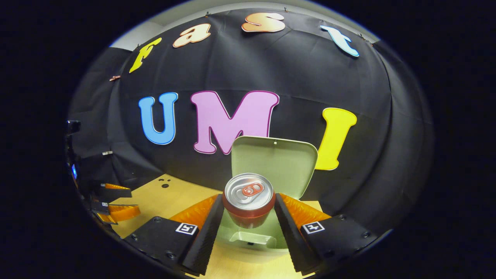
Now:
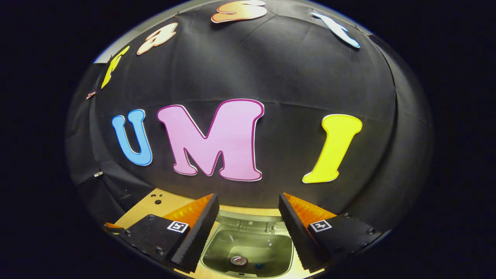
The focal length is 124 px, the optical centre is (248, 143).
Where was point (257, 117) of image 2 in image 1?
[273, 105]
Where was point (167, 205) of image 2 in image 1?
[174, 189]
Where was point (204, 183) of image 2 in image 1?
[218, 162]
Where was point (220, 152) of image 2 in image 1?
[240, 131]
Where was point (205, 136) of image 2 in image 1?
[230, 117]
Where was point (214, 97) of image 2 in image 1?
[241, 87]
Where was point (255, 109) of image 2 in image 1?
[272, 98]
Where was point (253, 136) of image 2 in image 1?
[269, 119]
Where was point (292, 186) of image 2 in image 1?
hidden
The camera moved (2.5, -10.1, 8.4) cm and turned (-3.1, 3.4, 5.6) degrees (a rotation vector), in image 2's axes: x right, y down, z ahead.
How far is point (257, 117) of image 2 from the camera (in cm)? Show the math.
Match in image 1: (273, 105)
Lens distortion: too large to triangulate
Estimated depth ≈ 32.1 cm
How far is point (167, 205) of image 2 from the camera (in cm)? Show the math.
Match in image 1: (174, 189)
Lens distortion: too large to triangulate
Estimated depth ≈ 56.2 cm
